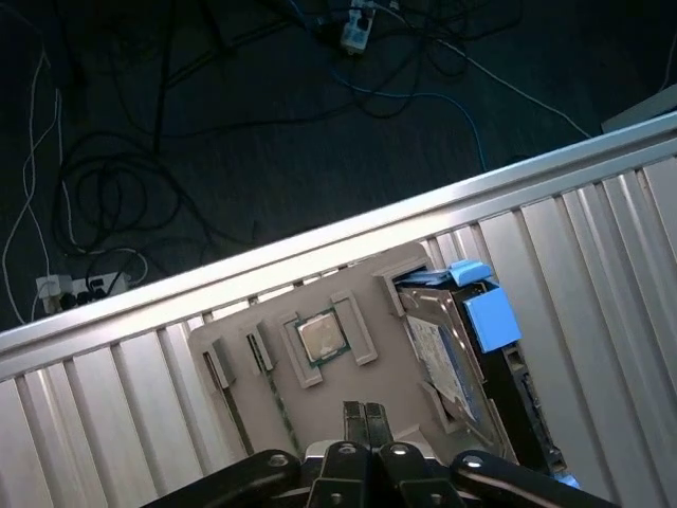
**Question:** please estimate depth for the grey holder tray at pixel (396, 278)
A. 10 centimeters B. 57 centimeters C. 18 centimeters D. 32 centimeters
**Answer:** D

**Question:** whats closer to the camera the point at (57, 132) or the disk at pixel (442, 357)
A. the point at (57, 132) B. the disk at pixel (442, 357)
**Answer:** B

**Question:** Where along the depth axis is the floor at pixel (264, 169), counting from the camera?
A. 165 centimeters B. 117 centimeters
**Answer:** B

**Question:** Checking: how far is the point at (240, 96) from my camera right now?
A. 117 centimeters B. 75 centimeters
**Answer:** A

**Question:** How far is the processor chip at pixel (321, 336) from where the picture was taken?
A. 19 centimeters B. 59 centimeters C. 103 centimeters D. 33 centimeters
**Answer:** D

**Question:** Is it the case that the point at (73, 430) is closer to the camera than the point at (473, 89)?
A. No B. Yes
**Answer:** B

